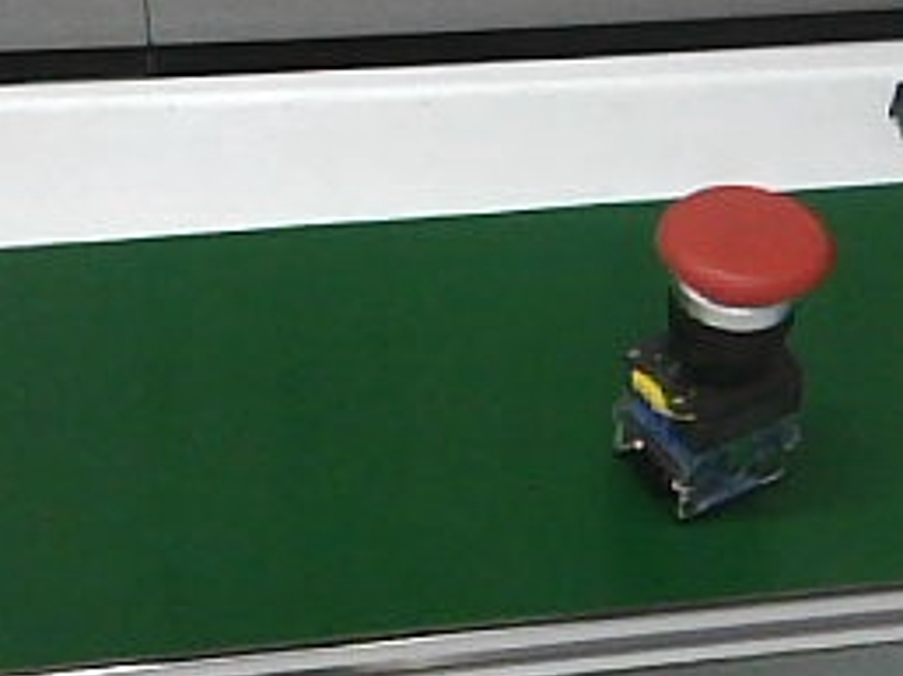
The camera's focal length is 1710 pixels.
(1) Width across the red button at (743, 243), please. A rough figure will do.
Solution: Roughly 4 cm.
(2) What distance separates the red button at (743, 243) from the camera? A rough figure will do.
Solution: Roughly 37 cm.
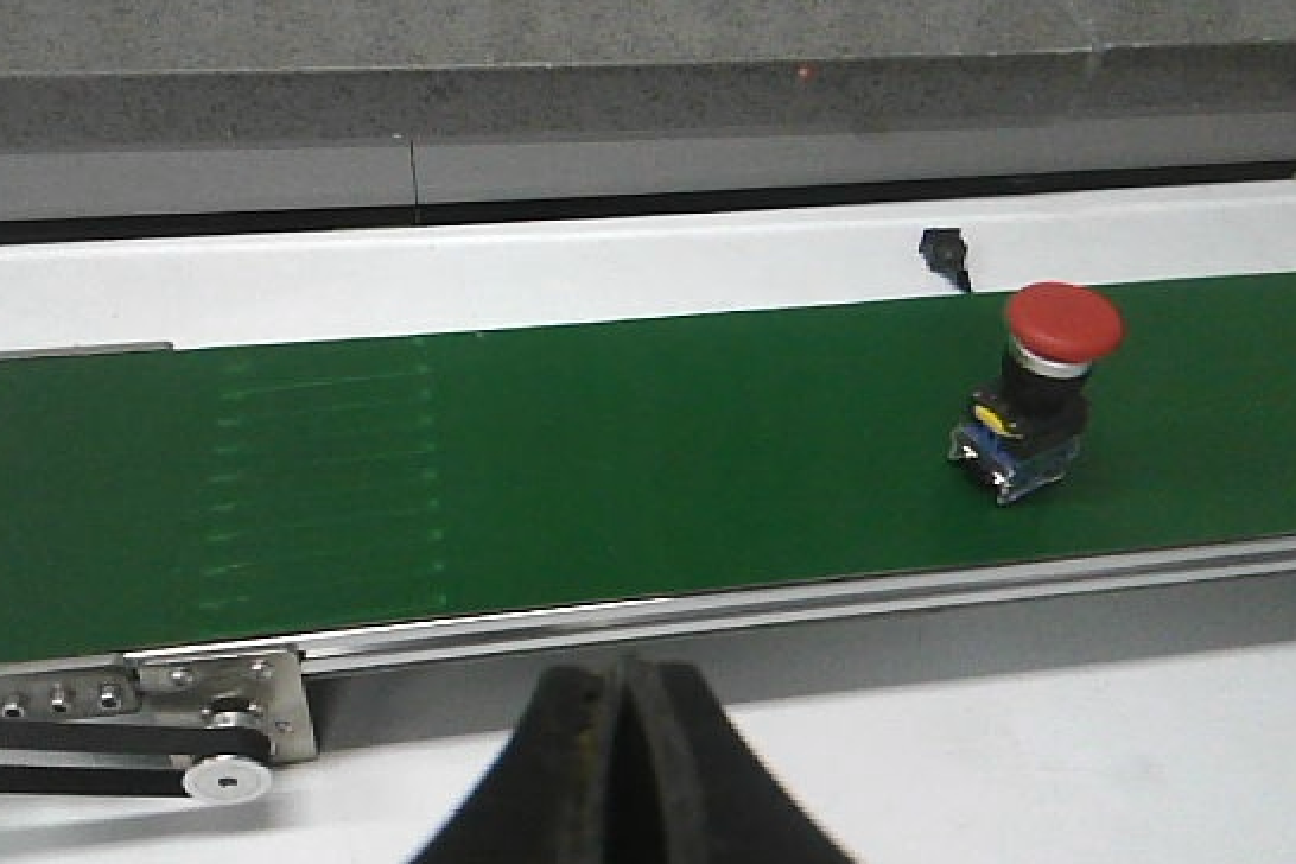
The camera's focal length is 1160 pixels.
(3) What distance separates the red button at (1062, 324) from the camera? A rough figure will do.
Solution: Roughly 38 cm.
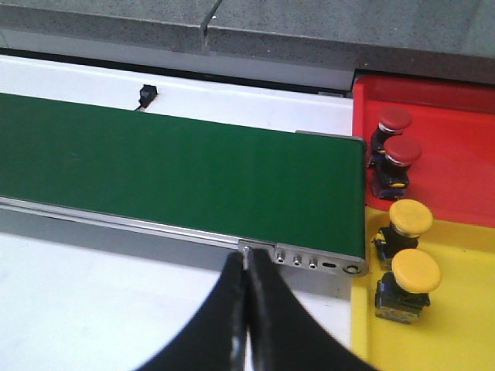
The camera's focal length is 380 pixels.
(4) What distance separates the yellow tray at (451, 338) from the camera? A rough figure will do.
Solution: Roughly 35 cm.
